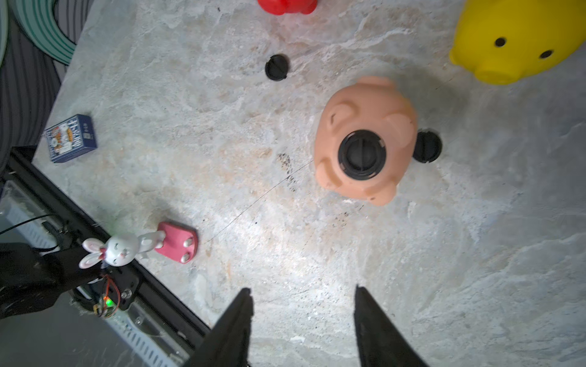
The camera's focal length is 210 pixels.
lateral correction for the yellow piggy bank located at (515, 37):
Right
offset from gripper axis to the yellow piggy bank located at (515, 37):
Right 0.184m; up 0.112m
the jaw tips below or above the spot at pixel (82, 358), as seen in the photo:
Above
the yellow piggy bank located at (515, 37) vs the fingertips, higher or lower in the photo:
Higher
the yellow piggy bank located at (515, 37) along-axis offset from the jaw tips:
0.147m
